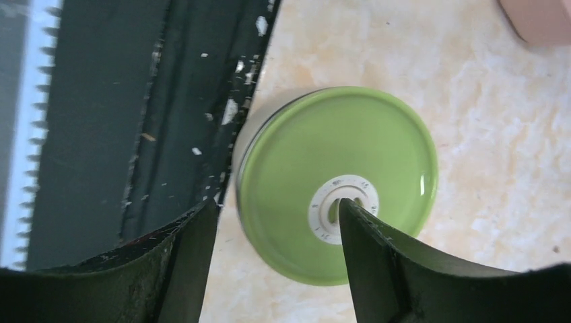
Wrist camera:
1. How far does the camera sit from pixel (5,83)? In mm, please. Answer in JSON.
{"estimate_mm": 166}
2. Let me know the depth of pixel (43,93). In mm, please. Answer in JSON.
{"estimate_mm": 171}
3. Is pixel (254,126) more distant from the camera than 400 mm? Answer in JSON.
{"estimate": false}
4. Pixel (157,103) — depth? In mm, please. Answer in JSON.
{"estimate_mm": 188}
